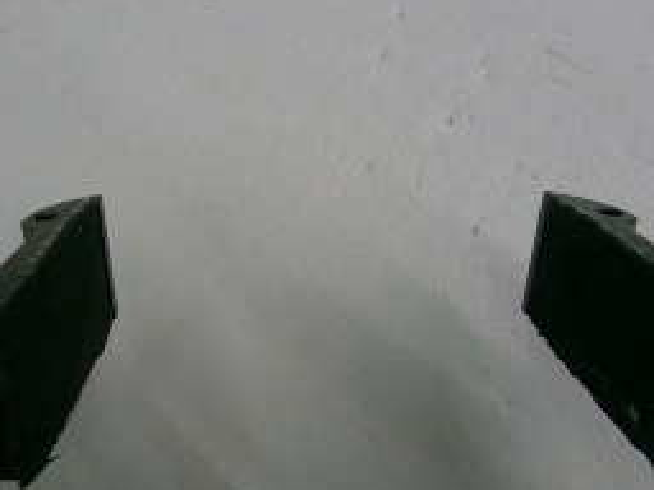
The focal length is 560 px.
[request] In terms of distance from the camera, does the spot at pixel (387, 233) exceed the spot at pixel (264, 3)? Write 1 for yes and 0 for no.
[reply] 0
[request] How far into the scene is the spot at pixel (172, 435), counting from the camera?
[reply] Close to 99 mm.
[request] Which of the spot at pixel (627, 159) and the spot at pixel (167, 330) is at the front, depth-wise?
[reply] The spot at pixel (167, 330) is the nearer one.
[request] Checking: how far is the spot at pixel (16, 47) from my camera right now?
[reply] 144 mm from the camera.
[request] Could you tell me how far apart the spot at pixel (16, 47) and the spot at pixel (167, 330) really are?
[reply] Around 95 mm.
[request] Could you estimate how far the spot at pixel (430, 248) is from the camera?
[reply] 127 mm.
